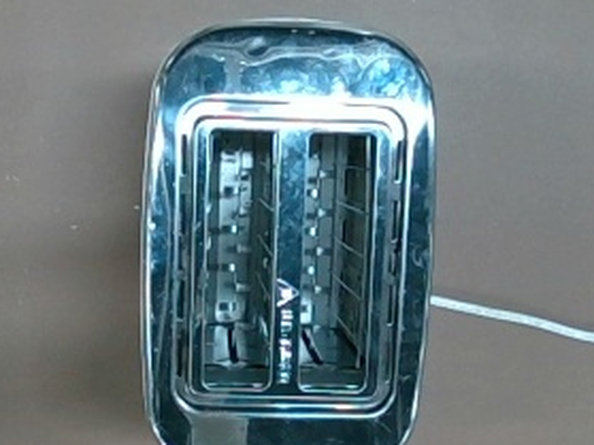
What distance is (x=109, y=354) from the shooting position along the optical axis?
0.612 meters

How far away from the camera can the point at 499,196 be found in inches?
25.00

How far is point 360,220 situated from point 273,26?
0.381 feet

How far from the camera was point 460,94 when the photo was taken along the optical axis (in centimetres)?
62.4

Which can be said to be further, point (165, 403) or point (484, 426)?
point (484, 426)

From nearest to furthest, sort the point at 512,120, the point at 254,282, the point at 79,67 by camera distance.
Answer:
the point at 254,282 → the point at 79,67 → the point at 512,120

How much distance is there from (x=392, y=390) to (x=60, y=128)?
1.014 feet

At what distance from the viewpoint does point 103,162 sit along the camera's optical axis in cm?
59.9

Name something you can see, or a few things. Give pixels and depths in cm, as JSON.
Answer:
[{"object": "toaster", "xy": [290, 275], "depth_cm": 44.3}]

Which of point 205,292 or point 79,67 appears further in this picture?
point 79,67

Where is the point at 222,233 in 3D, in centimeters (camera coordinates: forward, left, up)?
(49.4, 4.5, -0.7)

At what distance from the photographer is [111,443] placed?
0.619m

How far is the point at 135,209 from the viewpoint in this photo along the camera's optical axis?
604 mm

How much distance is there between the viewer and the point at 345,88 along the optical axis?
42.9cm

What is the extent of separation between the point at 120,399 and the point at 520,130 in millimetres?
363

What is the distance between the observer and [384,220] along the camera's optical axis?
0.445 m

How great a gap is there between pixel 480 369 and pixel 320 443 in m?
0.235

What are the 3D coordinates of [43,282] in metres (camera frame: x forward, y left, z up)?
(0.602, 0.189, -0.045)
